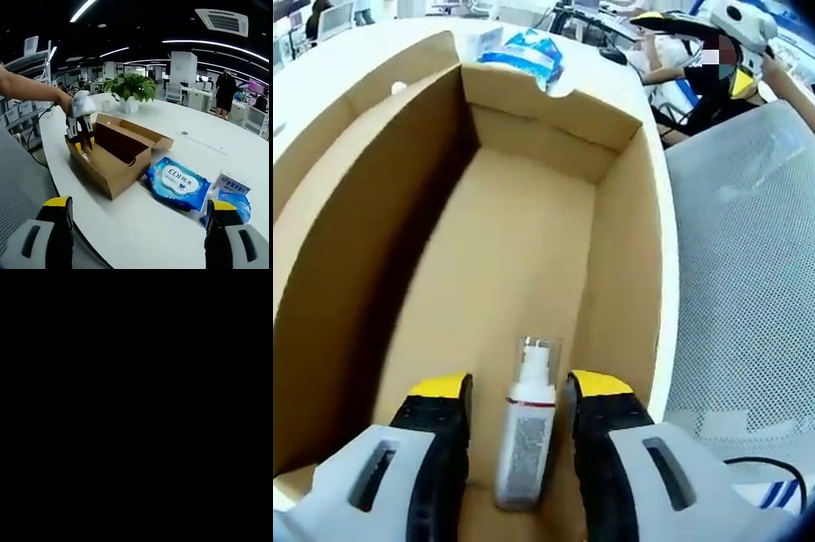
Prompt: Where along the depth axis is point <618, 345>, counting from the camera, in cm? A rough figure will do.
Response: That's 12 cm.

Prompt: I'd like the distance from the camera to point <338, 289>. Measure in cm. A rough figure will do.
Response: 9 cm.

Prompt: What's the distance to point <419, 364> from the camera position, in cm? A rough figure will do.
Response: Around 13 cm.

